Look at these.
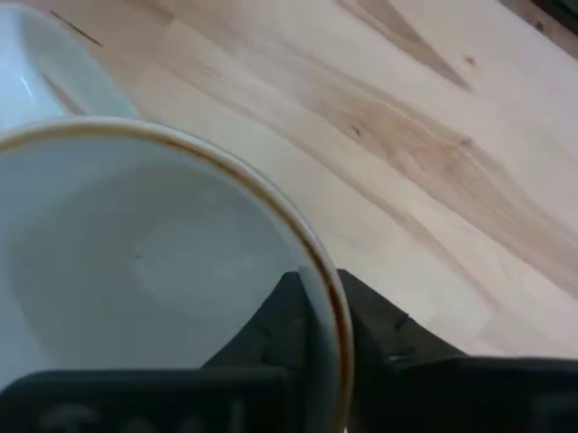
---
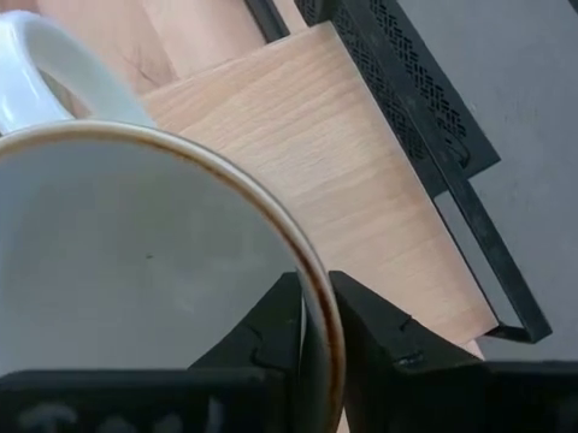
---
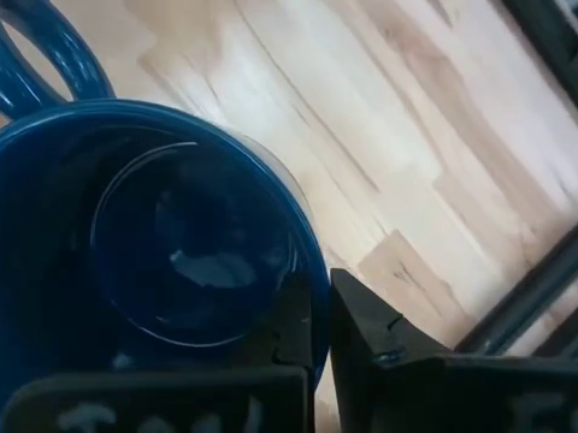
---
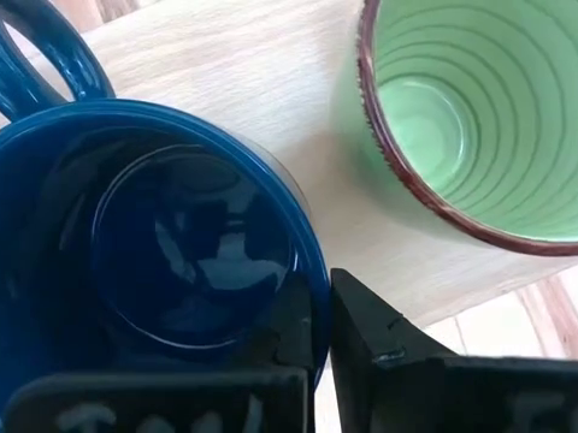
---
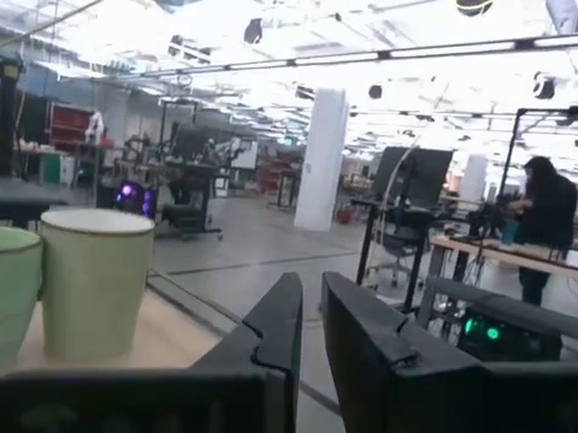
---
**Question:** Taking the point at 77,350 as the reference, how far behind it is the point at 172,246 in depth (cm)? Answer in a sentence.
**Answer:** The extra depth of the point at 172,246 over the point at 77,350 is 424.4 cm.

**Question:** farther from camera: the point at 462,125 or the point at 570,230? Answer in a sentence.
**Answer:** For the point at 462,125 versus the point at 570,230, the deeper object is the point at 462,125.

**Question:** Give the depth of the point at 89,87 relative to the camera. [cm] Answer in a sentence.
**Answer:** The range from the camera to the point at 89,87 is 471.2 cm.

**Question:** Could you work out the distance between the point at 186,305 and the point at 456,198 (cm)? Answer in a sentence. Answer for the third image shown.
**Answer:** The direct distance between the point at 186,305 and the point at 456,198 works out to 23.9 cm.

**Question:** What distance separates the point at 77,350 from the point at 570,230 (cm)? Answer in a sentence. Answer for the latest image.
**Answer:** The distance separating the point at 77,350 and the point at 570,230 is roughly 327.0 cm.

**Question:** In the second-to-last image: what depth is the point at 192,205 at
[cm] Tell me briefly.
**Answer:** The point at 192,205 sits 15.2 cm from the camera.

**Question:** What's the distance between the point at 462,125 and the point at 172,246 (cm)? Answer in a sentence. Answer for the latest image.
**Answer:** The 3D distance between the point at 462,125 and the point at 172,246 comes to 371.4 cm.

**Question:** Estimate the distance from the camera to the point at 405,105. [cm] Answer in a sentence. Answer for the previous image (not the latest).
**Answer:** The picture puts the point at 405,105 at a depth of 19.7 cm.

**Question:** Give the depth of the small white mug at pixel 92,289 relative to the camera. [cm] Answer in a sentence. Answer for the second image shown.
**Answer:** The picture puts the small white mug at pixel 92,289 at a depth of 11.5 cm.

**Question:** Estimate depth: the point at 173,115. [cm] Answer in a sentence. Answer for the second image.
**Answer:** From the lens, the point at 173,115 is about 22.1 cm away.

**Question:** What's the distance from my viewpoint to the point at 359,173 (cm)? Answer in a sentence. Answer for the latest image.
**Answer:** The point at 359,173 lies at roughly 514.1 cm from the camera.

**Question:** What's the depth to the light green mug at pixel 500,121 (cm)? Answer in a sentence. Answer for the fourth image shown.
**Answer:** Seen from the camera, the light green mug at pixel 500,121 lies at a depth of 18.1 cm.

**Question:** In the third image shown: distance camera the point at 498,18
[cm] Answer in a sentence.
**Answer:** From the lens, the point at 498,18 is about 31.2 cm away.

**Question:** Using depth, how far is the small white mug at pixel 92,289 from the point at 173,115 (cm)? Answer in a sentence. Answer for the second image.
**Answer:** A string stretched from the small white mug at pixel 92,289 to the point at 173,115 would measure 13.3 cm.

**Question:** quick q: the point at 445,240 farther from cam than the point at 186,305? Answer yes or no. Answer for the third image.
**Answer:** Yes

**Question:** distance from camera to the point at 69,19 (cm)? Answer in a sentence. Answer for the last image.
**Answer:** From where the picture was taken, the point at 69,19 is about 450.3 cm away.

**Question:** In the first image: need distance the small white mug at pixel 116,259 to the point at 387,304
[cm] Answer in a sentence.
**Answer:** The distance from the small white mug at pixel 116,259 to the point at 387,304 is 8.3 cm.

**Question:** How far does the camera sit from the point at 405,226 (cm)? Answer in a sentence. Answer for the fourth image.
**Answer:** The estimated depth of the point at 405,226 from the camera is 19.7 cm.

